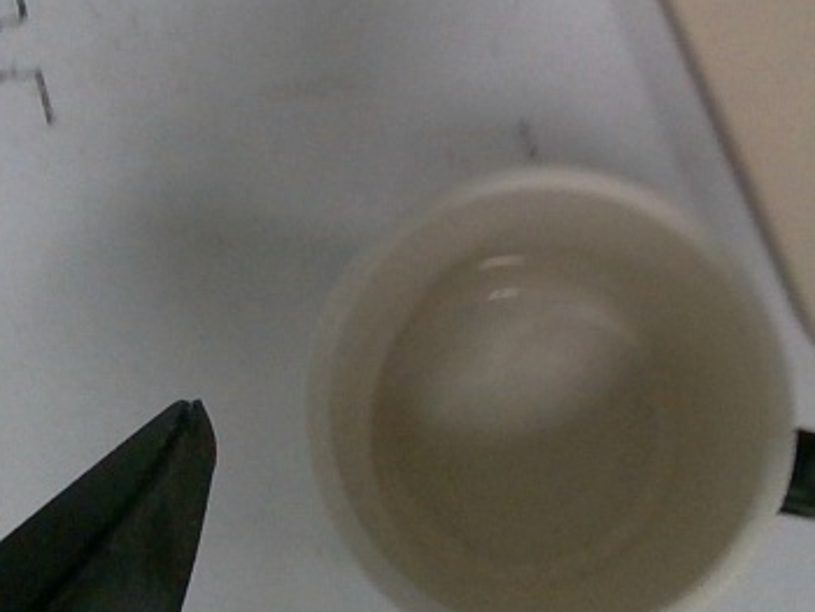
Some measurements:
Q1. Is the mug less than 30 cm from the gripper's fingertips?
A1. Yep.

